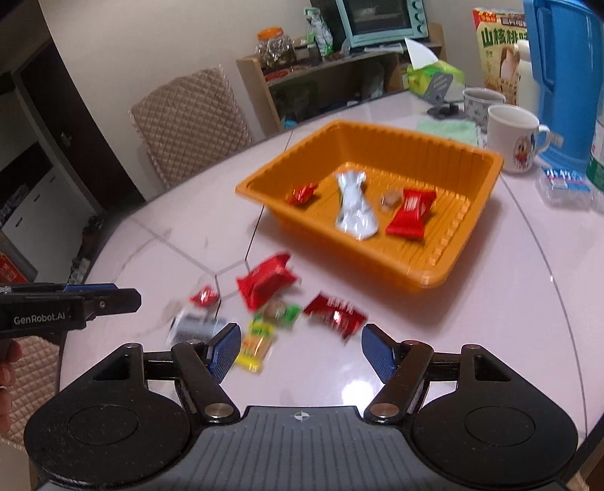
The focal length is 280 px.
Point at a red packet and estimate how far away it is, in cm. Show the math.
Pixel: (269, 277)
Edge pixels: (258, 264), (275, 292)
Size in pixels = sqrt((275 - 258)**2 + (292 - 264)**2) = 33 px
Physical size ~ 3.4 cm
Distance = focal length * physical size / size in pixels = 280 * 3.4 / 33 = 28.8 cm
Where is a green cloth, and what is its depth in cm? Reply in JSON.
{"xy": [458, 130], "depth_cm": 38.9}
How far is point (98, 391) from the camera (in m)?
0.053
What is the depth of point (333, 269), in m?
0.310
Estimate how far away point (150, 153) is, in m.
1.002
